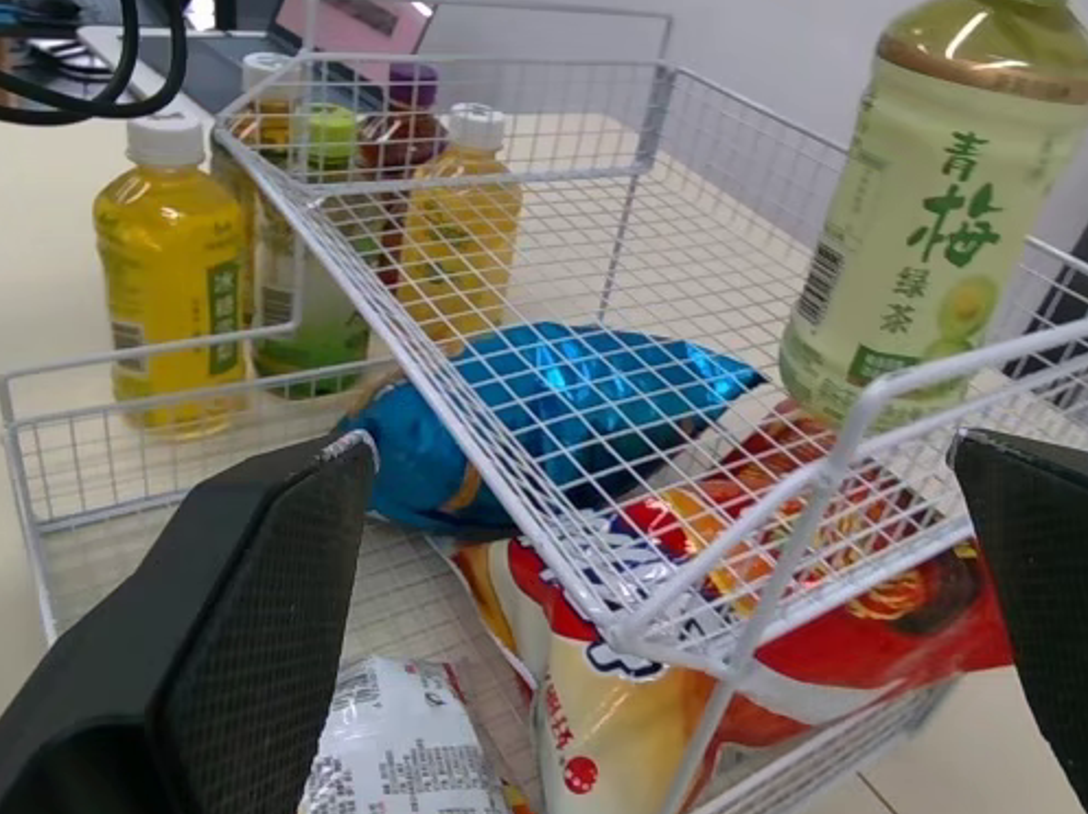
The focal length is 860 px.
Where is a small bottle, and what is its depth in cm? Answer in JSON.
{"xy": [403, 138], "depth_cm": 42.8}
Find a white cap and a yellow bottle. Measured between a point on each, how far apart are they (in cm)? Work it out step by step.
White cap: pixel (169, 138), depth ≈ 37.7 cm
Yellow bottle: pixel (169, 226), depth ≈ 38.5 cm
Offset across the image ≈ 3.8 cm
Depth offset = 38.5 - 37.7 = 0.8 cm
Straight-line distance = sqrt(offset across the image^2 + depth offset^2) = sqrt(3.8^2 + 0.8^2) = 3.9 cm
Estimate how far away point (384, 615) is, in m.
0.386
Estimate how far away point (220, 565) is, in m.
0.065
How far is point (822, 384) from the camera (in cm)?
25.9
